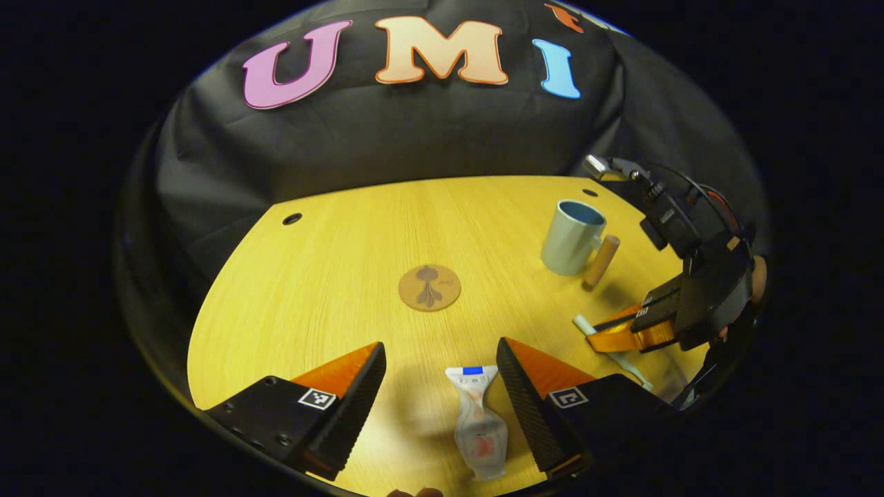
[request] Given the cup, is the coaster at pixel (431, 281) left or right of it in the image? Return JSON.
[reply] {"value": "left"}
[request] Does the coaster at pixel (431, 281) have a width smaller than 10 cm? Return JSON.
[reply] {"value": true}
